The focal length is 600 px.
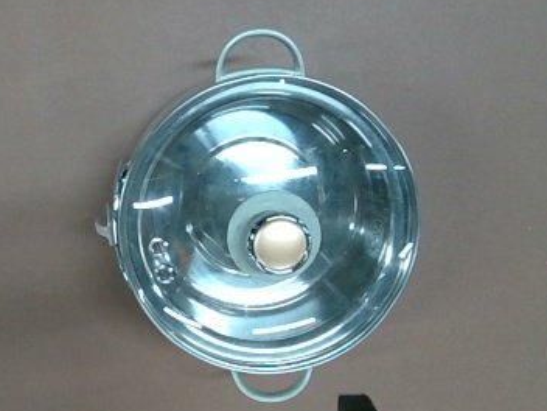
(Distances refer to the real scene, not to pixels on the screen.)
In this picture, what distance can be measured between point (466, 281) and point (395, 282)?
18.5cm

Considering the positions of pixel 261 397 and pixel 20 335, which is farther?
pixel 261 397

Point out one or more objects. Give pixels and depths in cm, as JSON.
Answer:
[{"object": "lidded steel pot", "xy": [268, 223], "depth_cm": 44.2}]

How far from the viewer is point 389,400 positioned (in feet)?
2.209

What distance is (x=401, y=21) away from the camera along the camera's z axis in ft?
1.984

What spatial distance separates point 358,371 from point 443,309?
11.2 cm

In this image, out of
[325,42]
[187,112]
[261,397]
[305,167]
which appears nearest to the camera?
[187,112]

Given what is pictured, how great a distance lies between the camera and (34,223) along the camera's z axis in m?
0.582

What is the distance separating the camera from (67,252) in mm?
592

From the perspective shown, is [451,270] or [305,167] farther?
[451,270]

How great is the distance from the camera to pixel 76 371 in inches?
24.17

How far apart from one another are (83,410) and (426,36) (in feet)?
1.709

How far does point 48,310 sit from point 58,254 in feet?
0.198

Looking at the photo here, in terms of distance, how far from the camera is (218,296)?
1.692ft

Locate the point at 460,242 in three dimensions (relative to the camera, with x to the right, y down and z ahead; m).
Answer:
(0.193, 0.038, 0.655)

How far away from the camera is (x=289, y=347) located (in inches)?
20.54

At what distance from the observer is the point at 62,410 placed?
619mm

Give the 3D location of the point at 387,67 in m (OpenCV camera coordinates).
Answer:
(0.112, -0.137, 0.610)
